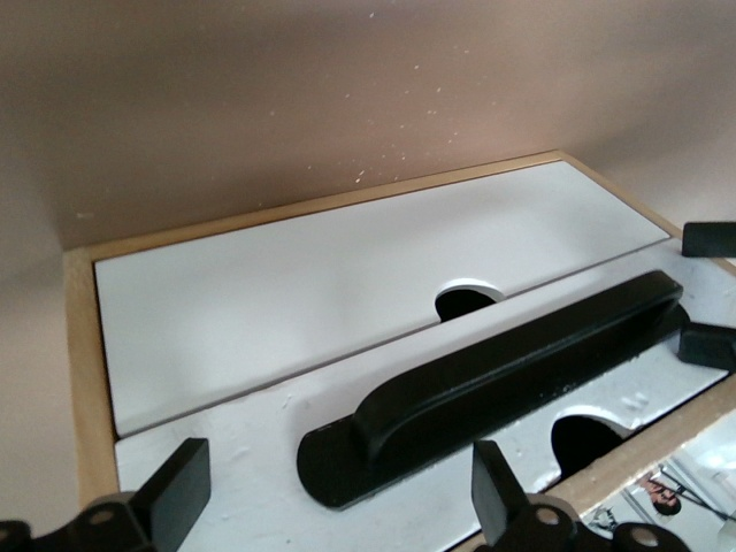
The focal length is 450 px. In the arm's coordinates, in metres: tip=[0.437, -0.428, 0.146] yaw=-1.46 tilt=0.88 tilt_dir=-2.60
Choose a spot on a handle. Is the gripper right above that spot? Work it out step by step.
Handle: at (506, 368)
Going straight down, the gripper lands at: (230, 211)
Offset right in the picture ≈ 0.072 m
Offset up in the picture ≈ 0.004 m
Picture right, in the arm's axes = (cos(yaw), sin(yaw)) = (cos(-1.46), sin(-1.46)) = (0.111, -0.994)
Picture up, in the arm's axes = (-sin(yaw), cos(yaw)) = (0.994, 0.111)
Move = offset right × picture right + offset up × picture up = 0.072 × (0.111, -0.994) + 0.004 × (0.994, 0.111) = (0.012, -0.071) m
Target = tip + move = (0.437, -0.428) + (0.012, -0.071) = (0.449, -0.499) m
Distance to move = √(0.012² + (-0.071)²) = 0.072 m
Lined up (within 0.02 m)? 0.072 ≥ 0.02, so no
